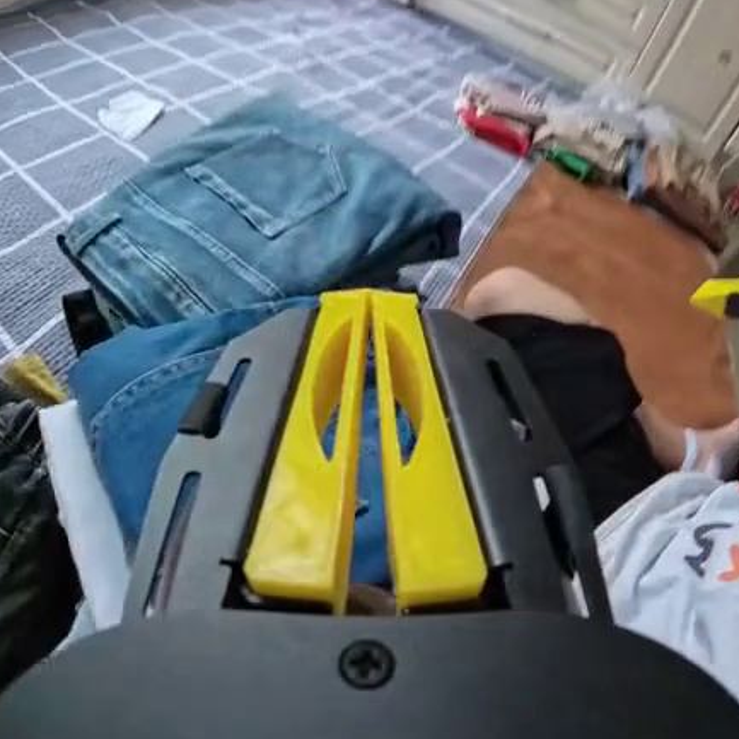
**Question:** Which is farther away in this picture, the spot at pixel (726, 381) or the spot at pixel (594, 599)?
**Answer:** spot at pixel (726, 381)

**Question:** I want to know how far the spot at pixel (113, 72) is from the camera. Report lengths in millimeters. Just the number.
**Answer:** 1038

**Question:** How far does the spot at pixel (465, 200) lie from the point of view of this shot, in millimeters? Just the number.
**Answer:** 1134

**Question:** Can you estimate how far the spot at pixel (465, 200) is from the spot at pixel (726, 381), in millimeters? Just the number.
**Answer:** 814

